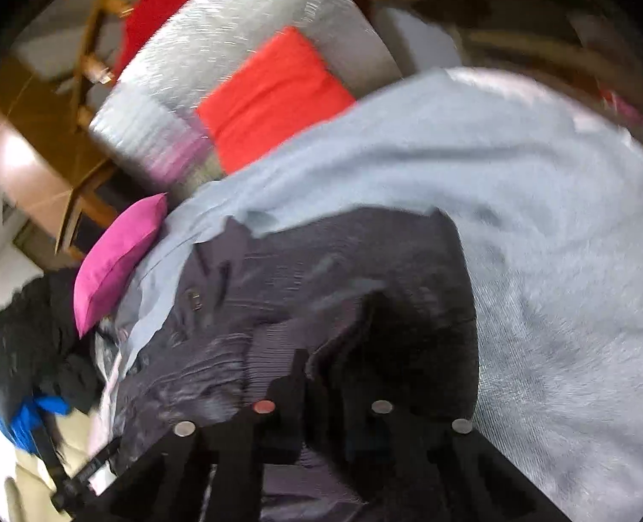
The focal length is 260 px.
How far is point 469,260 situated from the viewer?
153mm

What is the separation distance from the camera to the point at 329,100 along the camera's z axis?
53.0 cm

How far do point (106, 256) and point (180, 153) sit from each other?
51.1 centimetres

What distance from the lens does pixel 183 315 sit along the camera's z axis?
12.01 inches

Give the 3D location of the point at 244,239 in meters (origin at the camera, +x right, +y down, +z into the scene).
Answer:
(-0.092, -0.027, 0.301)

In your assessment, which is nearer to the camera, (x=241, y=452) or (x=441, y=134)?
(x=241, y=452)

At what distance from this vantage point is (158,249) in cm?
52.0

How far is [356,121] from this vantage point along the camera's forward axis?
1.237ft

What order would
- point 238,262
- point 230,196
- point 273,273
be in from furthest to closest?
point 230,196 → point 238,262 → point 273,273

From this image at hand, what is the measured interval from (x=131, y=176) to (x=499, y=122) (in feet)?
3.739

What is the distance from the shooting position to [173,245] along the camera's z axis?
506 millimetres

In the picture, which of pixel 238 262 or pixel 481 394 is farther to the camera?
pixel 238 262

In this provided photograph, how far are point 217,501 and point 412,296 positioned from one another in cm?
12.7

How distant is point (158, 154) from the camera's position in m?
0.782

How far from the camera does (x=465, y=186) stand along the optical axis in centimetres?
17.8

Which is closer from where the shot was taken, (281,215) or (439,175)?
(439,175)

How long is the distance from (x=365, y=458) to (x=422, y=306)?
3.33 inches

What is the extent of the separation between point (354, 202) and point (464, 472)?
229 mm

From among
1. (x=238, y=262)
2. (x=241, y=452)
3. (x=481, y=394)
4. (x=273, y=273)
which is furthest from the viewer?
(x=238, y=262)

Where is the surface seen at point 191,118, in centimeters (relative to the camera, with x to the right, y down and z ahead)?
(-43.1, -49.5, 71.3)

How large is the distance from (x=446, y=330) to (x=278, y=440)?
9.5 cm

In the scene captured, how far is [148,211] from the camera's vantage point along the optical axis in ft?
1.776

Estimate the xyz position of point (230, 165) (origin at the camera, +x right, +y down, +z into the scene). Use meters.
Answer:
(-0.239, -0.258, 0.638)
